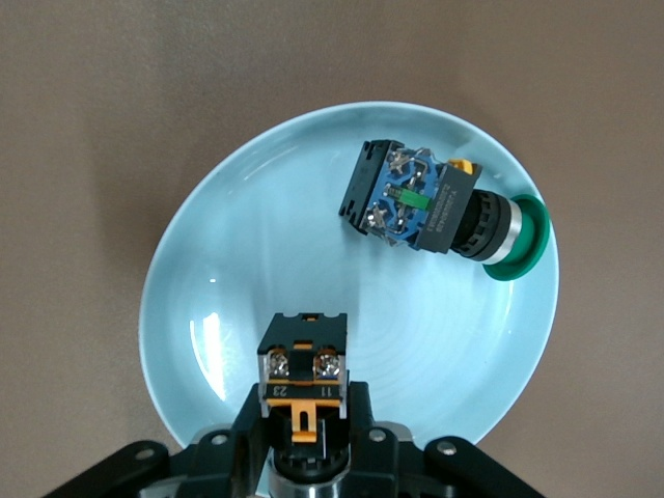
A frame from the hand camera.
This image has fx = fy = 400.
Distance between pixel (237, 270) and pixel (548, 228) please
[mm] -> 127 millimetres
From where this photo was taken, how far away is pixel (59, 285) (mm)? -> 153 millimetres
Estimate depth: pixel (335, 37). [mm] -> 152 millimetres
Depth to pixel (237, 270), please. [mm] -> 166 millimetres
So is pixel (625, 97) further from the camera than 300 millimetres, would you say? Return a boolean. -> False
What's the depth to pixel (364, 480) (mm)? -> 90 millimetres
